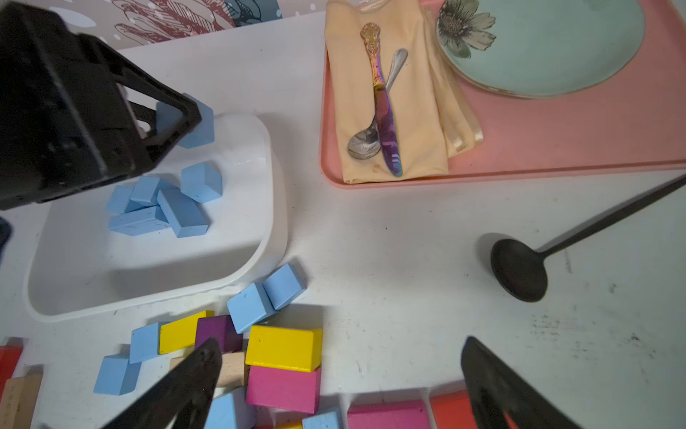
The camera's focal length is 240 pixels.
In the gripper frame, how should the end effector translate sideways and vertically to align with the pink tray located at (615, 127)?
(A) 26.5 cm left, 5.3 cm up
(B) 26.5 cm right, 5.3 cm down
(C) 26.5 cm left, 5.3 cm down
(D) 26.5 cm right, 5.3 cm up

D

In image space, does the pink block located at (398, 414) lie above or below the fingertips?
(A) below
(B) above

A

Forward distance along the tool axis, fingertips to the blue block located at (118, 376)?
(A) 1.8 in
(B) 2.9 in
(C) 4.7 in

B

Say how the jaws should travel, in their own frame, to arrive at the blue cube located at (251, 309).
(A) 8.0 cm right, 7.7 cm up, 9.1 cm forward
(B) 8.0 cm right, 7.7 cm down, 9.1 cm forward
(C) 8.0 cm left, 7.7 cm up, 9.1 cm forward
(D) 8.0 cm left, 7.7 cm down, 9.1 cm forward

D

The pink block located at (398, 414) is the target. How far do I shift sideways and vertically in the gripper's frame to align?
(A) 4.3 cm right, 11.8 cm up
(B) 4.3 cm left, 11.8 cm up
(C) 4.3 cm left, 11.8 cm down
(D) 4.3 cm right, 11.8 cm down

D

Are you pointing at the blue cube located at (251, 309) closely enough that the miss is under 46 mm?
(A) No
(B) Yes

A

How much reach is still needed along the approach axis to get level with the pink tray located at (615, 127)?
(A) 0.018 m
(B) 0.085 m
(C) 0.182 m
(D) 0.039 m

C

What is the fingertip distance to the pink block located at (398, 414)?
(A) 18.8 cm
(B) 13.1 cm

B

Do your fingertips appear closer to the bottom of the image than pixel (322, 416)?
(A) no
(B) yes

A

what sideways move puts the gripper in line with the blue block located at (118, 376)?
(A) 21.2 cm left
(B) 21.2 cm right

A

